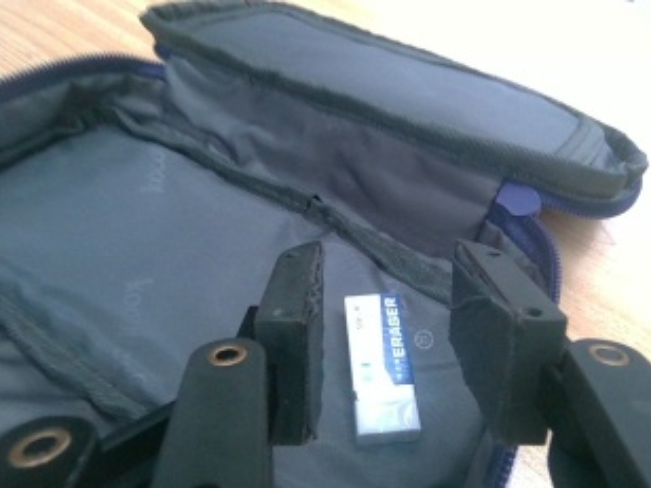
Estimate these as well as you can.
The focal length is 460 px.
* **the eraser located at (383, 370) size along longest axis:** 4 cm
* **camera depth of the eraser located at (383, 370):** 13 cm
